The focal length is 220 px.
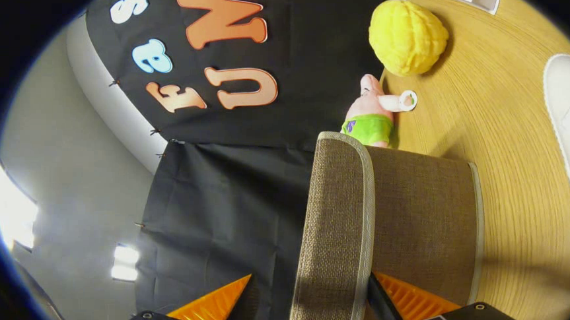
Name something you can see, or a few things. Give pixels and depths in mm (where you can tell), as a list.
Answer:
- pink toy [374, 115]: 420 mm
- yellow plush [407, 35]: 213 mm
- table [517, 217]
- storage box [423, 217]: 150 mm

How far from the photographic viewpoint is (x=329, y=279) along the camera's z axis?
0.368 ft

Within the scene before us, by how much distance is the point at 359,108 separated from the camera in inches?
17.77

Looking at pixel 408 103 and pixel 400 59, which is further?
pixel 408 103

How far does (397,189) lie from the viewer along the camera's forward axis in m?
0.165

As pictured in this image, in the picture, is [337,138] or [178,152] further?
[178,152]

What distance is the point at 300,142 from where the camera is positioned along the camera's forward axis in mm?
1196

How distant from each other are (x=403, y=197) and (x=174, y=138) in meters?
1.593

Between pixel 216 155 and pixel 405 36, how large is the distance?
117.8 cm

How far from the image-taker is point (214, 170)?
3.881 feet

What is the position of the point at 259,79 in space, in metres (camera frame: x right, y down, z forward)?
(-0.108, -0.374, 0.820)

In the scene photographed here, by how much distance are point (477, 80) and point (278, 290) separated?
1039 millimetres

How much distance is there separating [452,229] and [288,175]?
3.266ft

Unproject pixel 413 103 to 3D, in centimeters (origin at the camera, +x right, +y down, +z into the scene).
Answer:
(23.8, -13.3, 34.8)

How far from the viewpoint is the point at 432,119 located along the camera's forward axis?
280mm

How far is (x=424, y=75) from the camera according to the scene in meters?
0.311

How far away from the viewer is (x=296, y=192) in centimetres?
106.7
